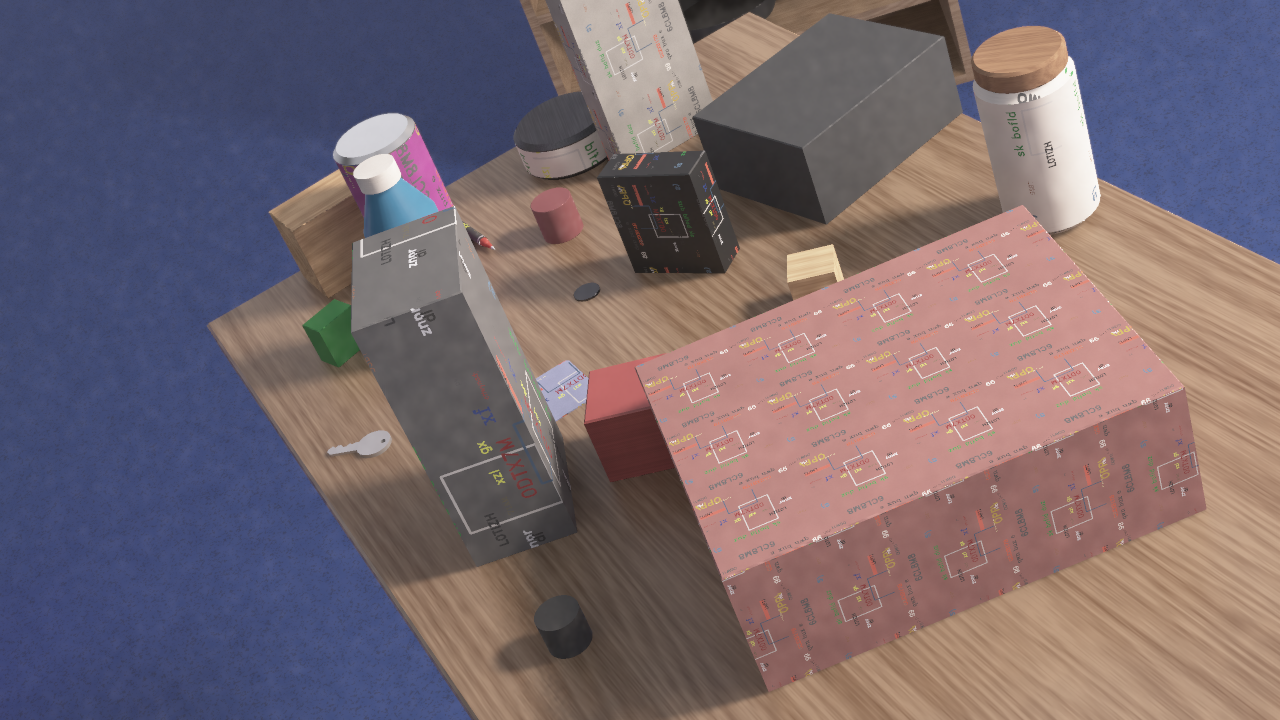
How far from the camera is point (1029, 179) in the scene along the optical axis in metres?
1.096

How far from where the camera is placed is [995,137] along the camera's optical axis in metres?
1.090

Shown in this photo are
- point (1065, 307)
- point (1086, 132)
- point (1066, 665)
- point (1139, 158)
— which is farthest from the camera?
point (1139, 158)

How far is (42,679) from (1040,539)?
2026 mm

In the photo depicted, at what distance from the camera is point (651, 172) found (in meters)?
1.182

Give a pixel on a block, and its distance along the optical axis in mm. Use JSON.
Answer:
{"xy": [332, 333], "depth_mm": 1270}

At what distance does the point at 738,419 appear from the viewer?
0.941 m

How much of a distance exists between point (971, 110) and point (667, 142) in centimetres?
167.8

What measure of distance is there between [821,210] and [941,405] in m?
0.343

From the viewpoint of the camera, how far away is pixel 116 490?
2.879 meters

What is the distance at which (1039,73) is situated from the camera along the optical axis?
105.2 centimetres

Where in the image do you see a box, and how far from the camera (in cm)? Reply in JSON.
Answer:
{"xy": [829, 115], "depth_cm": 120.3}

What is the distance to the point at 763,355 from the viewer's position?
3.210ft

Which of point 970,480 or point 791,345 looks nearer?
point 970,480

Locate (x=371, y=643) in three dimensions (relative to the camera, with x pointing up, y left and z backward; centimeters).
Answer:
(-39.1, 37.1, -237.1)

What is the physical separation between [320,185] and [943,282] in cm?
59.2

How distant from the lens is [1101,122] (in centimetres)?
278.1

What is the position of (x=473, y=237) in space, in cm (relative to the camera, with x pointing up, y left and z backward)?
(9.7, 13.1, -135.5)

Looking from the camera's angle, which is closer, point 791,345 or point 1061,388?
point 1061,388
